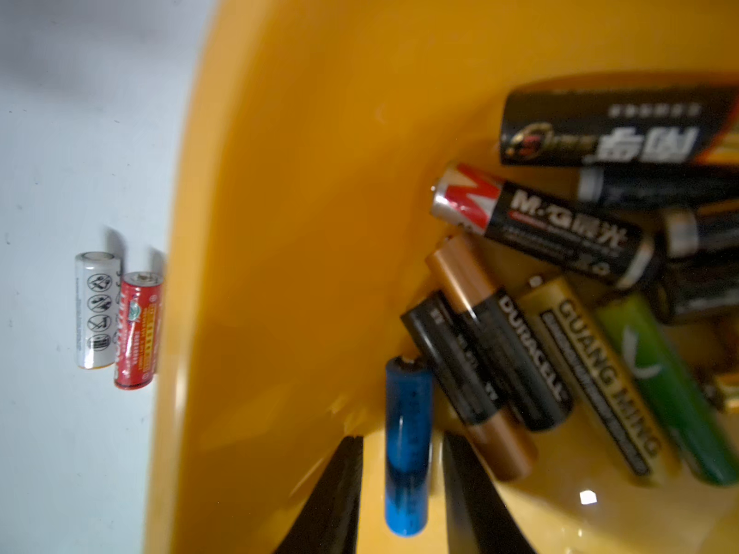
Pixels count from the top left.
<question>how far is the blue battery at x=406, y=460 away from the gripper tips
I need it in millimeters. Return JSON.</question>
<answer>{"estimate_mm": 8}</answer>
